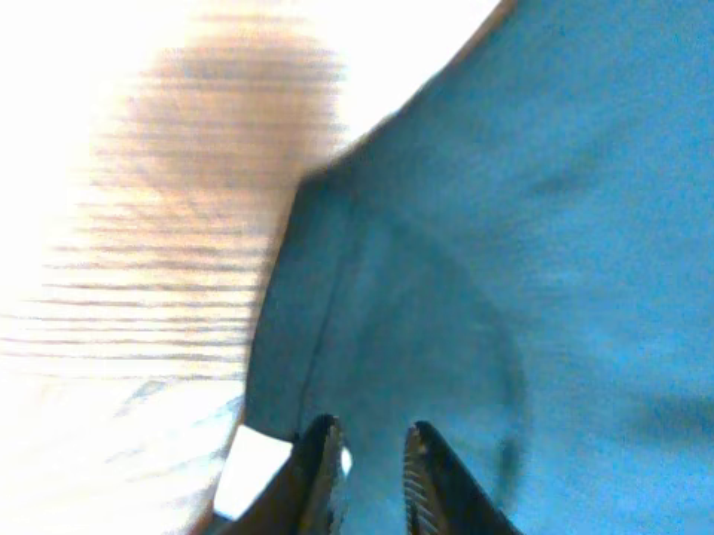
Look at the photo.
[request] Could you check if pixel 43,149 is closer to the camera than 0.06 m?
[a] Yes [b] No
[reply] b
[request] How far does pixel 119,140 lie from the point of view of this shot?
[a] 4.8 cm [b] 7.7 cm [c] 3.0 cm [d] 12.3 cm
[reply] d
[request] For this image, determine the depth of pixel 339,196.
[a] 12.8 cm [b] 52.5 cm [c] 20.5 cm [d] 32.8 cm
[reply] a
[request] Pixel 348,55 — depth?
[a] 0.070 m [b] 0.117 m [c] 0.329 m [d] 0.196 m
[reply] b
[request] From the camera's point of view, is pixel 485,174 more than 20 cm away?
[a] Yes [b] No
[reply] b
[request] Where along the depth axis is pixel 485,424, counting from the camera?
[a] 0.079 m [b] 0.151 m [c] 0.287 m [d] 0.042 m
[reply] b
